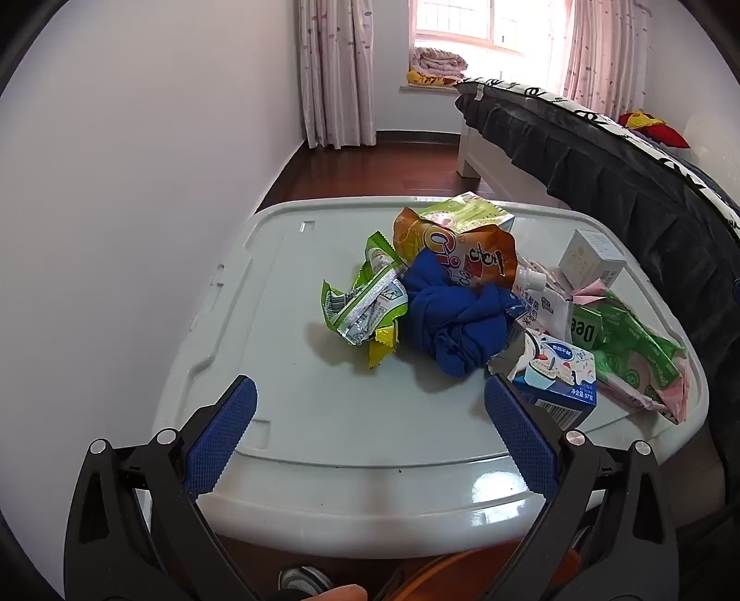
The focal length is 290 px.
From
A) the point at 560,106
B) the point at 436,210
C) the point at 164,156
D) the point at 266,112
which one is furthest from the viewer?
the point at 266,112

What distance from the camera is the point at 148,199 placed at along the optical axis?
40.5 centimetres

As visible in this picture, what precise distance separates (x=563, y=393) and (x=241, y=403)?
0.617 ft

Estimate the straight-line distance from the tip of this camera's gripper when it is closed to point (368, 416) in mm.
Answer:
90

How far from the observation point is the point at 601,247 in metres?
0.26

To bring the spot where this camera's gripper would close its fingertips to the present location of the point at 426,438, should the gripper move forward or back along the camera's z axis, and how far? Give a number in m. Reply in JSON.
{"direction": "forward", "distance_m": 0.059}

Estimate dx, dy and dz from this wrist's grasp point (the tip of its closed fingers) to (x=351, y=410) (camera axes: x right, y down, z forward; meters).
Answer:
(-0.016, 0.049, 0.076)

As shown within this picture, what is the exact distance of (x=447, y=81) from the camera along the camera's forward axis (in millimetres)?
1528

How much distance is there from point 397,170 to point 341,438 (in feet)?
5.05

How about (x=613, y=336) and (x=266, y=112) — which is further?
(x=266, y=112)

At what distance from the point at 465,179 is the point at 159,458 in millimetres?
1637

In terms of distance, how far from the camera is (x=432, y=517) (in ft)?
0.47

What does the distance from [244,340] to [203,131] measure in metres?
0.66

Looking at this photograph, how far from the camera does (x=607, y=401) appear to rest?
0.19 meters

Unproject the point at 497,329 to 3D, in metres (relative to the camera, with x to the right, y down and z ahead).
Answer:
(0.095, 0.022, 0.200)

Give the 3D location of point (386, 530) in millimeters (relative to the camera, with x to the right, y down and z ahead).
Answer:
(9, 147, 138)

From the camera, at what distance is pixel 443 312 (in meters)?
0.21

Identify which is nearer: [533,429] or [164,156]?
[533,429]

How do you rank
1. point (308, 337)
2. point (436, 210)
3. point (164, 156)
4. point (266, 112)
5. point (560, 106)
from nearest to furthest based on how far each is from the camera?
point (308, 337) < point (436, 210) < point (164, 156) < point (560, 106) < point (266, 112)

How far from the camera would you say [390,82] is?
5.021ft

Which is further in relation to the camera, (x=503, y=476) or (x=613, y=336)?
(x=613, y=336)

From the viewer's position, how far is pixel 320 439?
189 millimetres

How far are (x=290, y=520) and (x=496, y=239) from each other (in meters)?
0.26

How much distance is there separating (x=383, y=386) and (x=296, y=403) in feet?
0.23

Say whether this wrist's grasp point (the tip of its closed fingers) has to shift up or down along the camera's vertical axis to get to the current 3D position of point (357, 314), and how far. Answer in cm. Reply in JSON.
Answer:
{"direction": "up", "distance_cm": 2.4}

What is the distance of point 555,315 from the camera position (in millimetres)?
193

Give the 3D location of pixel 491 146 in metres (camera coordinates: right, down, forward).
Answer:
(0.500, -0.646, 0.984)
